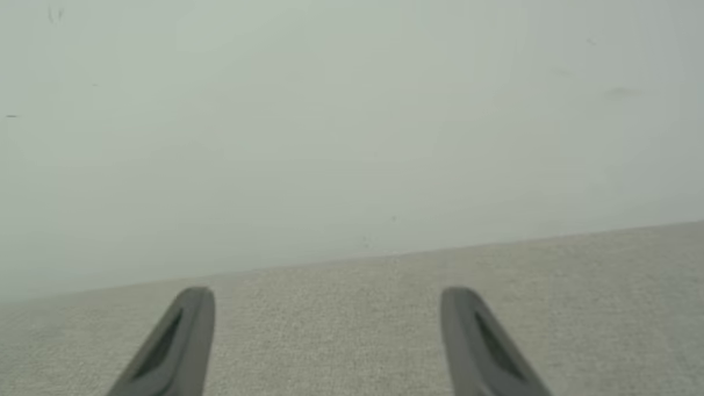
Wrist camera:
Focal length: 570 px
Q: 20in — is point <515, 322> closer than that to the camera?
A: yes
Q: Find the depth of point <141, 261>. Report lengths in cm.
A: 69.9cm
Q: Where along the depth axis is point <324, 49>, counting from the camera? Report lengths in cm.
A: 58.7cm
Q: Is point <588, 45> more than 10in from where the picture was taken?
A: yes
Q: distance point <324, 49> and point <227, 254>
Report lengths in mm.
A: 266mm
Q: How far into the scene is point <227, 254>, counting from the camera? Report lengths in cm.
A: 68.0cm
